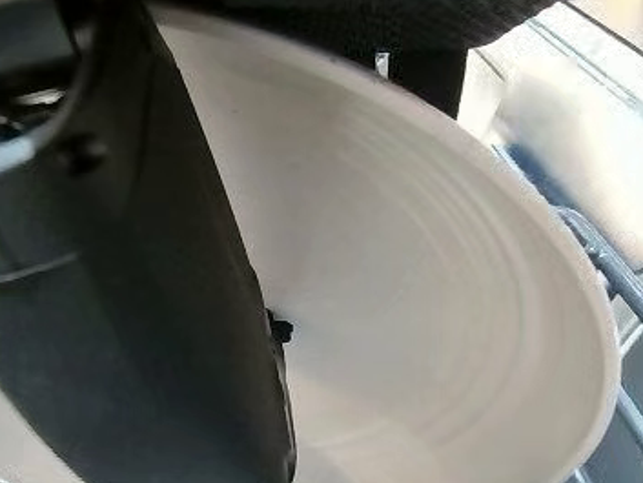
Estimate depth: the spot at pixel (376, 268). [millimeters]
Its depth is about 132 millimeters.
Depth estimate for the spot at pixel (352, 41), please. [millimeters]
Around 70 millimeters.
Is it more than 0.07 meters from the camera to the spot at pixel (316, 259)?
yes
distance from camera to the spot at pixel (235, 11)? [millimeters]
Depth: 62 millimeters.
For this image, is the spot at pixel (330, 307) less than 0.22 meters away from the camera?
yes
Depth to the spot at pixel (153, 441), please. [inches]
Roughly 3 inches.
